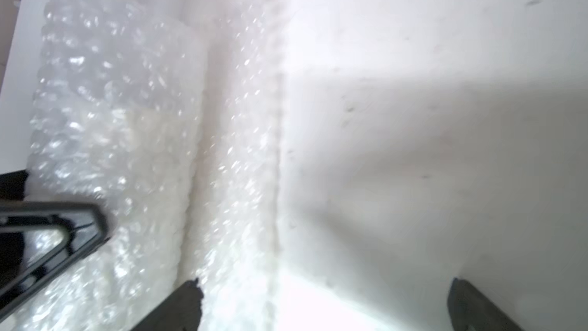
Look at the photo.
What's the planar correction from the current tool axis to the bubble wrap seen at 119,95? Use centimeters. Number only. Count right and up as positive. (-10.2, 5.1)
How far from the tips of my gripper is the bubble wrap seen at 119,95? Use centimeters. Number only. 13.0
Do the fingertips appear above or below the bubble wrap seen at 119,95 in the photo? below
